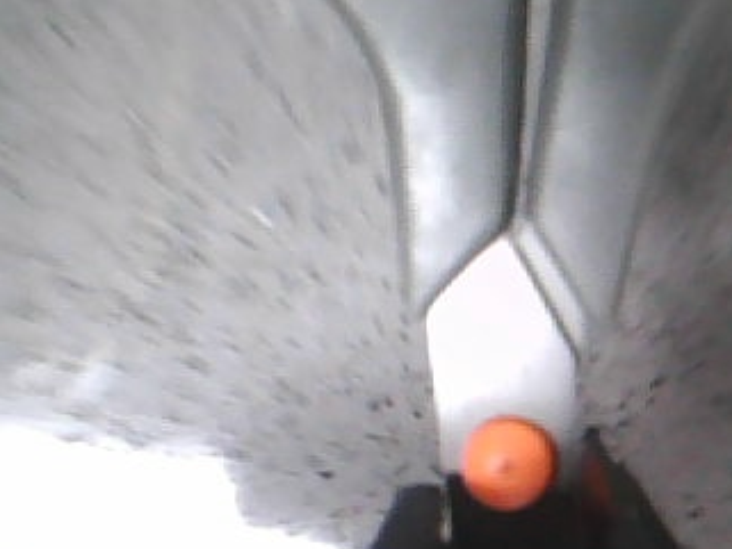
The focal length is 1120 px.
Prompt: which of the surface at (493, 30) and the surface at (311, 310) does the camera see from farther away
Response: surface at (311, 310)

Prompt: Estimate depth: the surface at (676, 395). I need it in inches. A rough figure will do. Digits only.
Response: 7

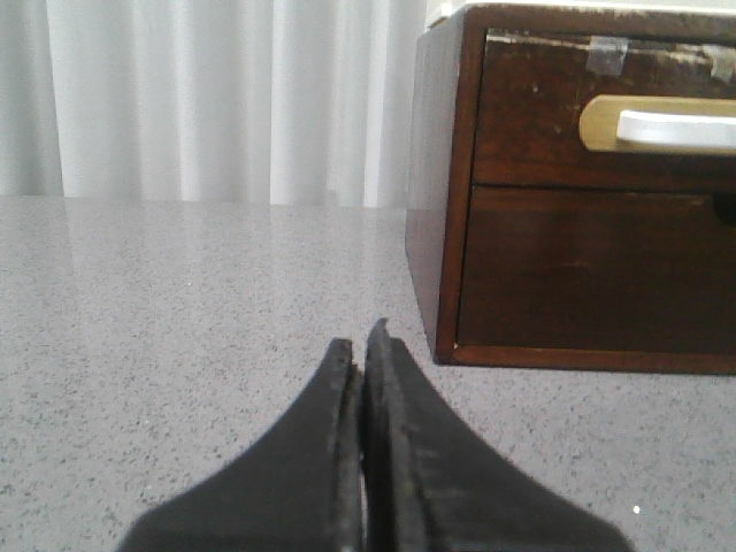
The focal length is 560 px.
Prompt: which of the surface at (257, 346) and the surface at (718, 99) does the camera see from farther away
Response: surface at (257, 346)

Prompt: Estimate depth: the surface at (212, 327). I need it in inches. A rough figure will do. Digits only.
Response: 16

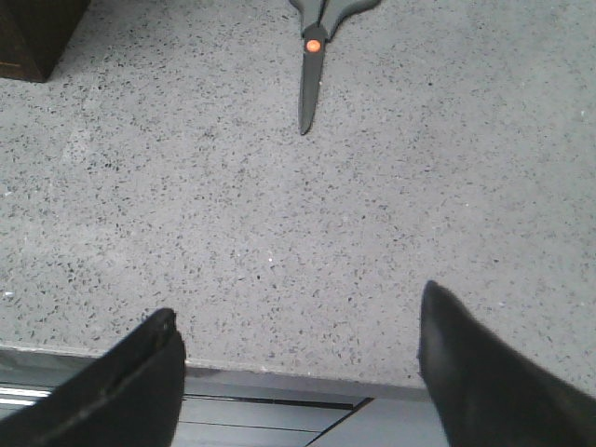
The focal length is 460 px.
Prompt: which of the surface at (142, 180) and the surface at (565, 144) does the camera see from farther away
Response: surface at (565, 144)

Prompt: Estimate depth: the surface at (260, 304). I need it in inches. A rough figure will do. Digits only.
Response: 10

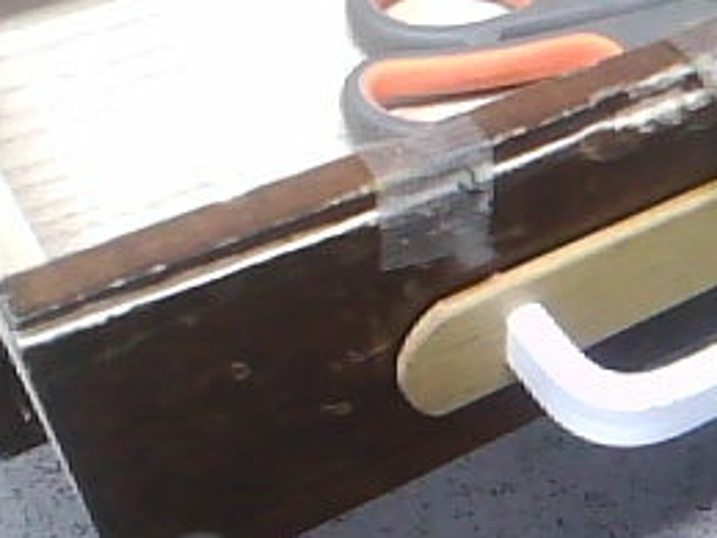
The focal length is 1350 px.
Prompt: which of the surface at (552, 200) and the surface at (439, 28) does the camera see from farther away
Response: surface at (439, 28)

Prompt: Estimate depth: the surface at (73, 186). I need it in inches. A rough figure will do. Digits only.
Response: 12

